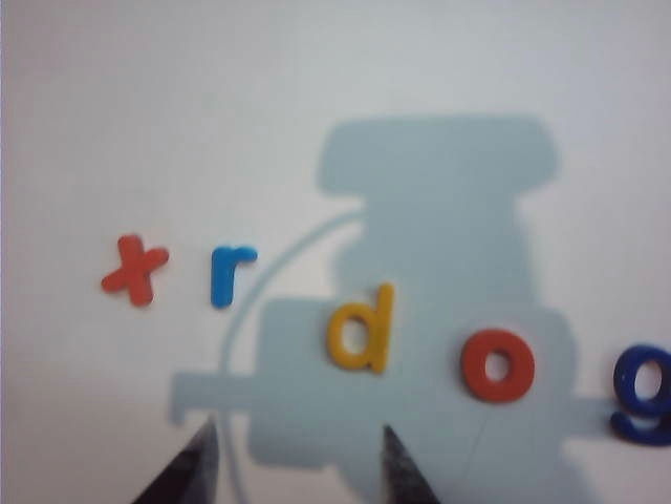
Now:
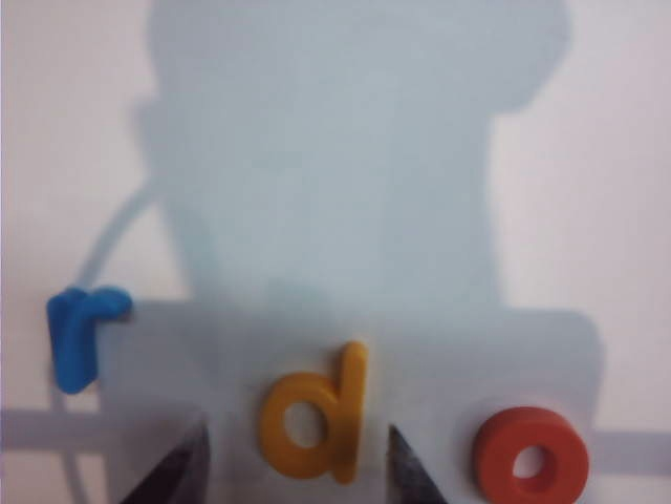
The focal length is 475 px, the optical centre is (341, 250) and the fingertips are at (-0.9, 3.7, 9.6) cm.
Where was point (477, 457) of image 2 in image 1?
[463, 359]
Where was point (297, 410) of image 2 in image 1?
[351, 325]
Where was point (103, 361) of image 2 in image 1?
[237, 292]
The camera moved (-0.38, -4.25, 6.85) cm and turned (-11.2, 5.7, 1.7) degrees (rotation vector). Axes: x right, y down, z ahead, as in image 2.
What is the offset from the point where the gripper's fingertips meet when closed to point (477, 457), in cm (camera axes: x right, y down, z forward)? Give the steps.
Same point in image 1: (463, 359)
Lens distortion: small
Without the rotation = (463, 359) rotated by (11.2, -5.7, -1.7) degrees = (413, 260)
Disparity in y = 260 - 457 = -197 px
Pixels from centre = 260 - 250 = 10 px
Depth = (focal length × move down - pixels from centre × move ahead) / disparity = (475 × (-4.25) - 10 × 6.85) / (-197) = (-2018.75 - 68.5) / (-197) = -2087.25 / (-197) = 10.6 cm
Right of the camera = (x - centre x) × depth / focal length = (477 - 341) × 10.6 / 475 = 3.0 cm
Down from the camera = (y - centre y) × depth / focal length = (457 - 250) × 10.6 / 475 = 4.6 cm
From the fingertips = (right, down, depth) - fingertips = (3.0, 4.6, 10.6) - (-0.9, 3.7, 9.6) = (3.9, 0.9, 1.0) cm
Is that point where the fingertips would close? maybe
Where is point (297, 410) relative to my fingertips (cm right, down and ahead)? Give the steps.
Same point in image 1: (351, 325)
Lens distortion: small
Without the rotation = (351, 325) rotated by (11.2, -5.7, -1.7) degrees = (305, 232)
Disparity in y = 232 - 410 = -178 px
Pixels from centre = 232 - 250 = -18 px
Depth = (focal length × move down - pixels from centre × move ahead) / disparity = (475 × (-4.25) - (-18) × 6.85) / (-178) = (-2018.75 - (-123.3)) / (-178) = -1895.45 / (-178) = 10.6 cm
Right of the camera = (x - centre x) × depth / focal length = (297 - 341) × 10.6 / 475 = -1.0 cm
Down from the camera = (y - centre y) × depth / focal length = (410 - 250) × 10.6 / 475 = 3.6 cm
From the fingertips = (right, down, depth) - fingertips = (-1.0, 3.6, 10.6) - (-0.9, 3.7, 9.6) = (-0.1, -0.1, 1.0) cm
Is that point where the fingertips would close? maybe
